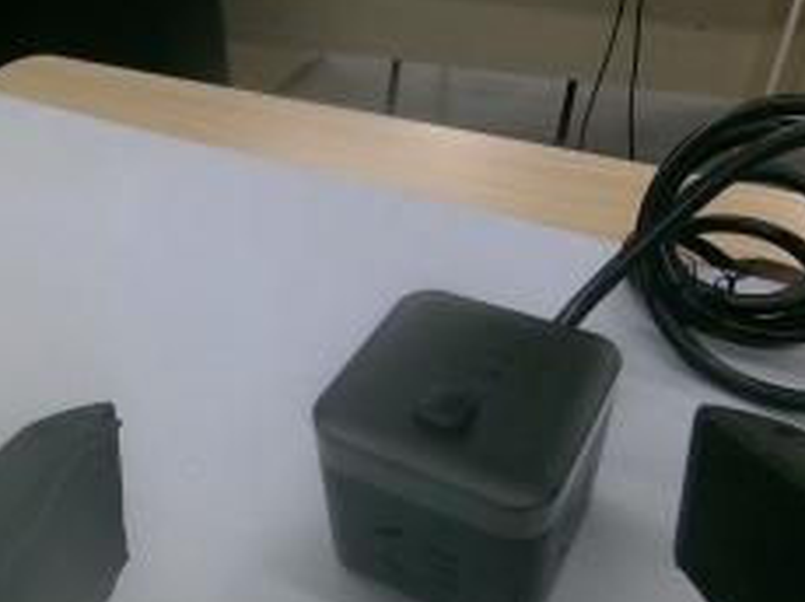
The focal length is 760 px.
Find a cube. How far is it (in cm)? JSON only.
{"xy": [467, 453], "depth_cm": 16.5}
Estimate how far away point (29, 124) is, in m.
0.445
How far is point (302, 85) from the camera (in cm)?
183.7
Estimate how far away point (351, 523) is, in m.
0.194
